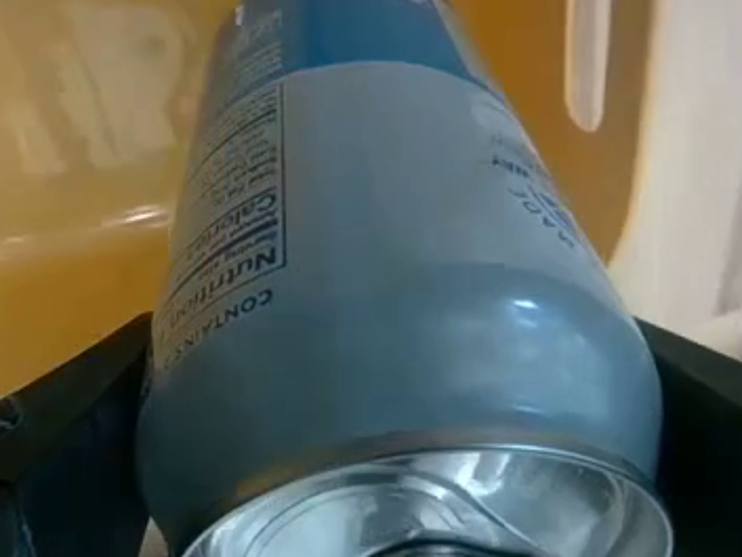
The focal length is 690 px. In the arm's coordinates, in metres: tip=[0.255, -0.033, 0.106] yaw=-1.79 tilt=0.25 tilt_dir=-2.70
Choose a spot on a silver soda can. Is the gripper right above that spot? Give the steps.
Silver soda can: pixel (404, 413)
Where the gripper would land: (400, 351)
Error right in the picture ≈ -0.009 m
Error up in the picture ≈ 0.024 m, ignoring height (the point only appears below the landing spot because of the viewpoint)
Picture right, in the arm's axes = (cos(yaw), sin(yaw)) = (cos(-1.79), sin(-1.79)) = (-0.217, -0.976)
Picture up, in the arm's axes = (-sin(yaw), cos(yaw)) = (0.976, -0.217)
Move = error right × picture right + error up × picture up = -0.009 × (-0.217, -0.976) + 0.024 × (0.976, -0.217) = (0.025, 0.004) m
New position = tip + move = (0.255, -0.033) + (0.025, 0.004) = (0.280, -0.029) m
Distance to move = √(0.025² + 0.004²) = 0.025 m
Lined up (within 0.02 m)? 0.025 ≥ 0.02, so no
